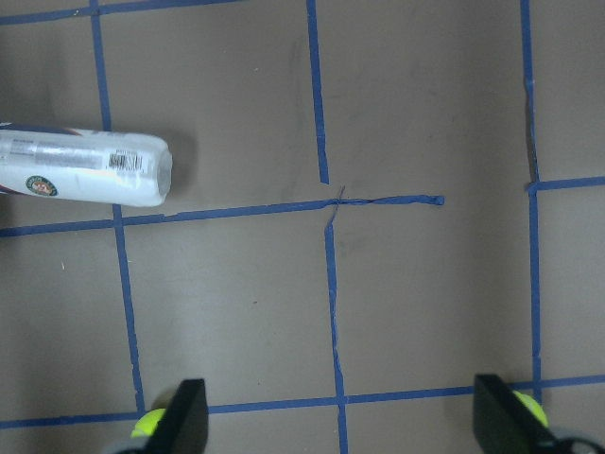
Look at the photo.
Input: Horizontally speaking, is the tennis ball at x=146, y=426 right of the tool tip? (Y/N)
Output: N
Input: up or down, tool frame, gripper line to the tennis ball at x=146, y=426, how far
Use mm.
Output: 198 millimeters down
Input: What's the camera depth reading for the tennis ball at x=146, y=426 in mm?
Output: Around 492 millimeters
